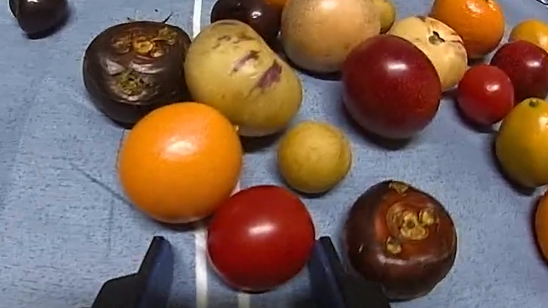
**To swap the red tomato @ (263, 231) and the tangerine @ (180, 159), which way should someone at the camera slide the tangerine @ (180, 159), right or left? Format: JSON**
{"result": "right"}

**Sweeping the tangerine @ (180, 159) farther from the red tomato @ (263, 231): fingers go on which side of the tangerine @ (180, 159), left or right, in the camera view? Format: JSON**
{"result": "right"}

**Trimming the image from the top edge downward, which of the red tomato @ (263, 231) or the tangerine @ (180, 159) stays visible longer? Format: JSON**
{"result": "the red tomato"}

